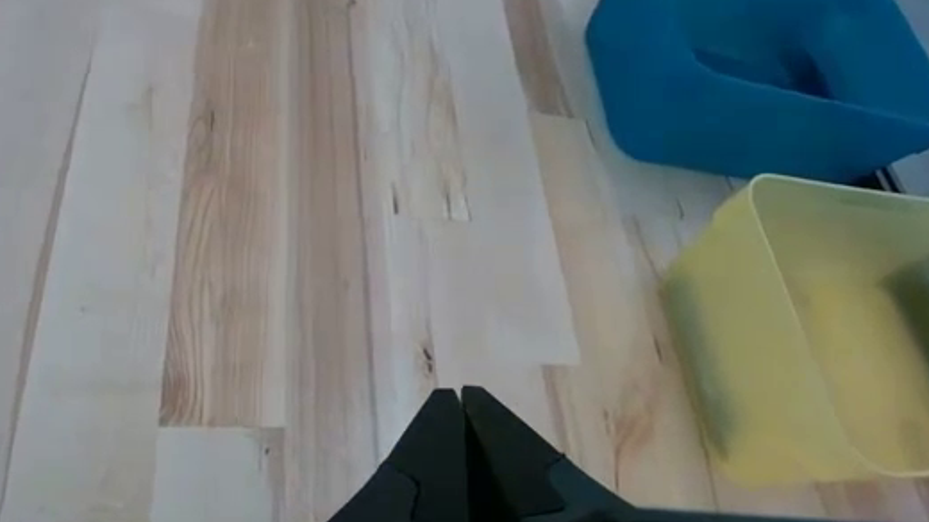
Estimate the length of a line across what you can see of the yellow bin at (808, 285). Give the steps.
True size ≈ 12.8 cm
Opposite edges: (805, 181), (805, 479)
Size in the image = 479 - 181 = 298 px
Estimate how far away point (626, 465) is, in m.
0.246
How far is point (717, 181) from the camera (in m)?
0.343
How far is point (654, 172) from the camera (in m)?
0.330
